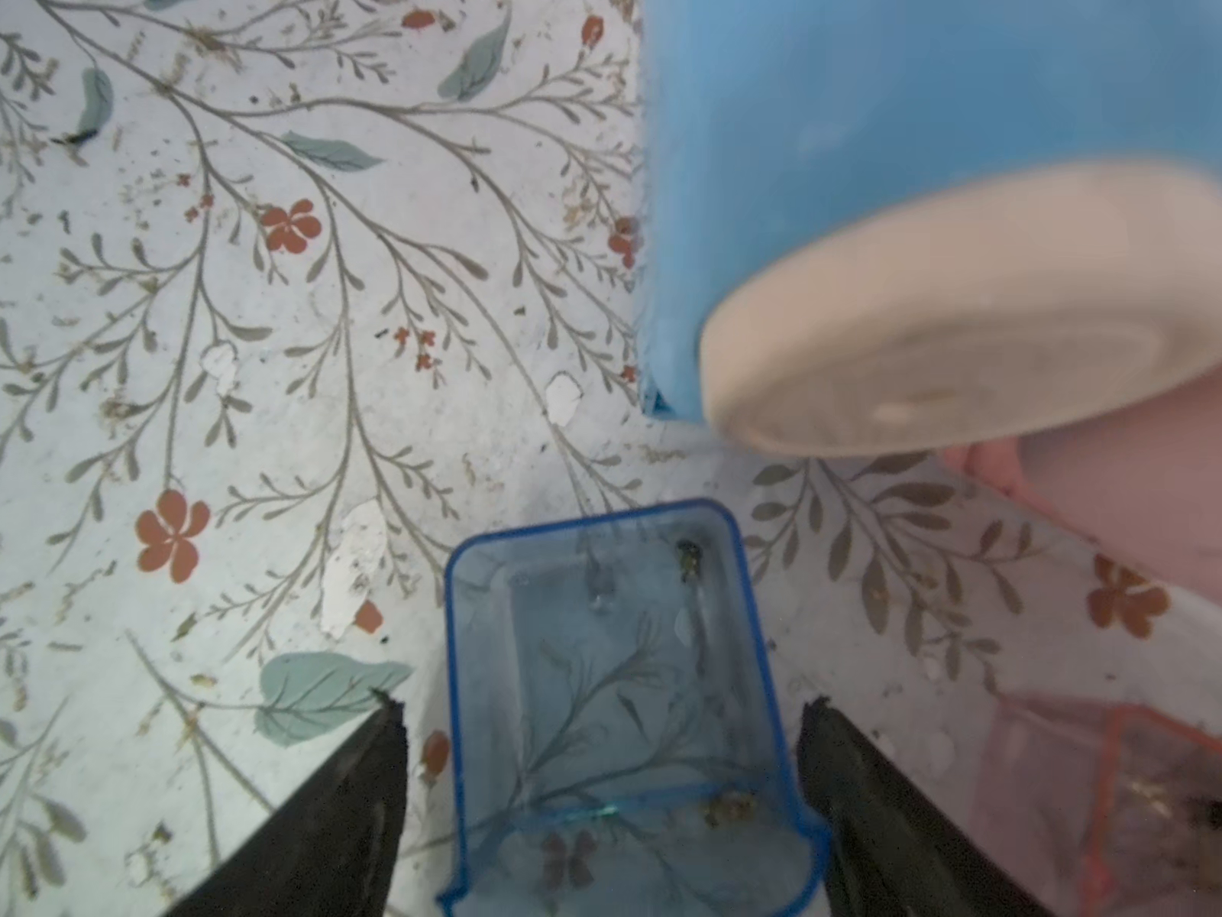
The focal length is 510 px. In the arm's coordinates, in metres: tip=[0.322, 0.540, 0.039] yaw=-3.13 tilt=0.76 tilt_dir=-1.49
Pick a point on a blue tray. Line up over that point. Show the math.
Blue tray: at (594, 619)
Spot straight below the gripper: (611, 731)
Error right in the picture ~ -0.004 m
Error up in the picture ~ 0.020 m
Picture right, in the arm's axes = (cos(yaw), sin(yaw)) = (cos(-3.13), sin(-3.13)) = (-1.000, -0.012)
Picture up, in the arm's axes = (-sin(yaw), cos(yaw)) = (0.012, -1.000)
Move = error right * picture right + error up * picture up = -0.004 * (-1.000, -0.012) + 0.020 * (0.012, -1.000) = (0.004, -0.020) m
New position = tip + move = (0.322, 0.540) + (0.004, -0.020) = (0.326, 0.520) m
Length of the move = sqrt(0.004**2 + (-0.020)**2) = 0.02040 m
Lined up before moving (within 0.02 m)? 0.02040 >= 0.02, so no
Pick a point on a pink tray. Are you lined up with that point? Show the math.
Pink tray: at (1189, 786)
Spot straight below the gripper: (611, 731)
Error right in the picture ~ 0.112 m
Error up in the picture ~ -0.007 m
Picture right, in the arm's axes = (cos(yaw), sin(yaw)) = (cos(-3.13), sin(-3.13)) = (-1.000, -0.012)
Picture up, in the arm's axes = (-sin(yaw), cos(yaw)) = (0.012, -1.000)
Move = error right * picture right + error up * picture up = 0.112 * (-1.000, -0.012) + (-0.007) * (0.012, -1.000) = (-0.112, 0.006) m
New position = tip + move = (0.322, 0.540) + (-0.112, 0.006) = (0.210, 0.546) m
Length of the move = sqrt((-0.112)**2 + 0.006**2) = 0.112 m
Lined up (within 0.02 m)? 0.112 >= 0.02, so no
